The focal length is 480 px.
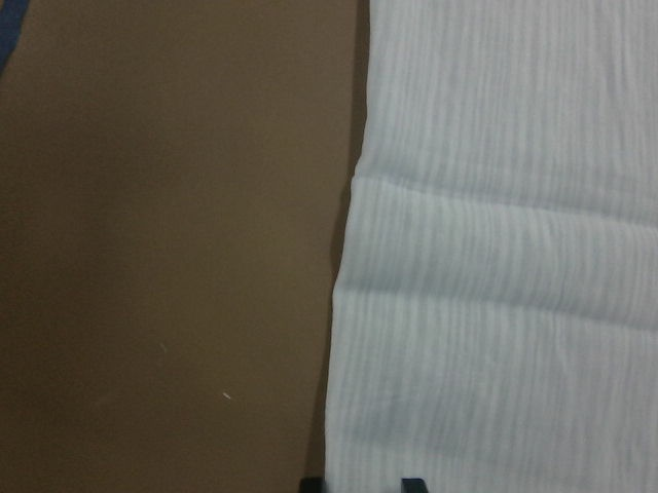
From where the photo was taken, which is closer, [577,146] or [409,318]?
[409,318]

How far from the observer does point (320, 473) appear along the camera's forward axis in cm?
16.1

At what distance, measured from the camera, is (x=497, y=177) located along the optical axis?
18.9 cm

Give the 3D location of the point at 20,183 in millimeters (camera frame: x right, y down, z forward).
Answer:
(-112, -24, 172)

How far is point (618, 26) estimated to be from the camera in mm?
209

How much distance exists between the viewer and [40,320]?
6.41 inches

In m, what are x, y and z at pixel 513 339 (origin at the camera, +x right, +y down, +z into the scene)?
(0.067, 0.033, 0.175)

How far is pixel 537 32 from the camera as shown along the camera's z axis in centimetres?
20.5

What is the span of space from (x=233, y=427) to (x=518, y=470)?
0.100 m

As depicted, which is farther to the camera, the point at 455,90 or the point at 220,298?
the point at 455,90

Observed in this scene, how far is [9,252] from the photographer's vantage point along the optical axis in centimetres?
16.7

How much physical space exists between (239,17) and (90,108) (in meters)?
0.069

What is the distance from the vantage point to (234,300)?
17.1cm

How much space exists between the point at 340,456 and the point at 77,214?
12.6 centimetres

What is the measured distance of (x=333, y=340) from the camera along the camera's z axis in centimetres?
17.1

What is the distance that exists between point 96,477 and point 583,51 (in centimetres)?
24.9

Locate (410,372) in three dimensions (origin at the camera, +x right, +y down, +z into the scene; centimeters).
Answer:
(2.9, 4.4, 17.0)

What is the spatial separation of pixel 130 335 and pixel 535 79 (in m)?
0.188

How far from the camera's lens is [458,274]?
179 millimetres

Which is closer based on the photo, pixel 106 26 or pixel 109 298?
pixel 109 298

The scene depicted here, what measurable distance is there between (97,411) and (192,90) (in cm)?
12.1
